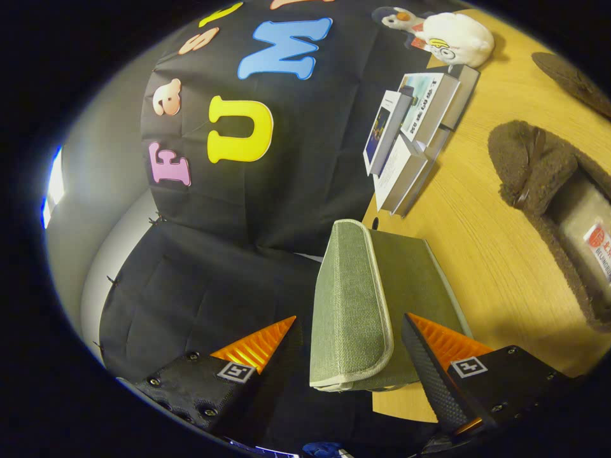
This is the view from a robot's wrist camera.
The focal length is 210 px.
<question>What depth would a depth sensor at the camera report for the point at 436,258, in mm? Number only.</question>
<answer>292</answer>
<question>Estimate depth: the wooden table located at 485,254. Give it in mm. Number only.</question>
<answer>183</answer>
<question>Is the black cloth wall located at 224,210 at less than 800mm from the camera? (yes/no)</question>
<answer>No</answer>
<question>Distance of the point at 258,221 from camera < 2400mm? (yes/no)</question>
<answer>Yes</answer>
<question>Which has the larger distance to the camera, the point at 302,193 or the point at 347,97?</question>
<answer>point at 302,193</answer>
